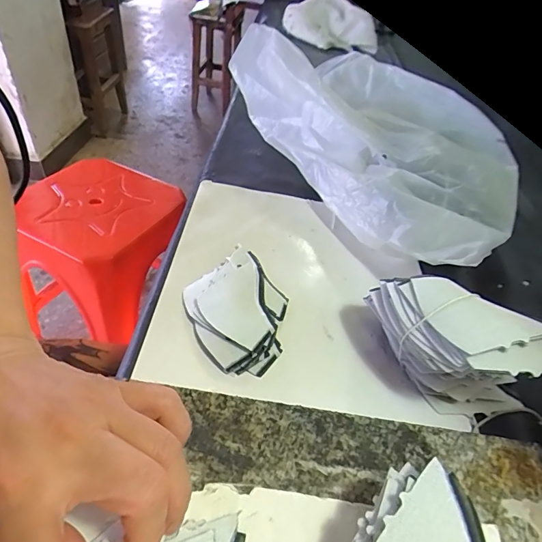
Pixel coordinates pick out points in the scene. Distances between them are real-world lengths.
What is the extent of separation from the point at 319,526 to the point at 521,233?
1.390ft

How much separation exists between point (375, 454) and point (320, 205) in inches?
11.92

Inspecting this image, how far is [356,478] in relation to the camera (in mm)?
240

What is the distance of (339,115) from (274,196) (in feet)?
0.437

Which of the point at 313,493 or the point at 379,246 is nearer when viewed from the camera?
the point at 313,493

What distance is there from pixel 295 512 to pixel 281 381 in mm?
106

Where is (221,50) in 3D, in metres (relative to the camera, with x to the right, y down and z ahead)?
(-0.277, -1.238, 2.250)

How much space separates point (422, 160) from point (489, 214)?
90 mm

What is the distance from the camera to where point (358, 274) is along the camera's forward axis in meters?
0.411

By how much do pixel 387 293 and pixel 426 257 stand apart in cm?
7.6

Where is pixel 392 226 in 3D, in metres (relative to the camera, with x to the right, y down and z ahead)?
(0.119, -0.043, 0.393)

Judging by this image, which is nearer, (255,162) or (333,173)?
(333,173)

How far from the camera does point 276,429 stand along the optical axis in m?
0.257

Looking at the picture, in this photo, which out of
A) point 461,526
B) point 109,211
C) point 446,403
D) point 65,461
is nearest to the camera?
point 65,461

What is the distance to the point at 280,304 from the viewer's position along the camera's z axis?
14.41 inches

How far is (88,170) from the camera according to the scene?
0.950m

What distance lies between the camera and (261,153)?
593mm

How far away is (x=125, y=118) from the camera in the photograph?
7.355ft

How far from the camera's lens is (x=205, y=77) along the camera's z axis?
2.514 metres

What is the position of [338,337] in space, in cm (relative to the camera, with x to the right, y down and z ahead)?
(6.0, 5.9, 35.7)

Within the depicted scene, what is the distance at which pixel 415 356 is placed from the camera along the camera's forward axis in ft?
0.971

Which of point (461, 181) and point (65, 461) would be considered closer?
point (65, 461)

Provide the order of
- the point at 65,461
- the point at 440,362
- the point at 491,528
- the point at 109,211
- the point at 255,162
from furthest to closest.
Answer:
the point at 109,211, the point at 255,162, the point at 440,362, the point at 491,528, the point at 65,461
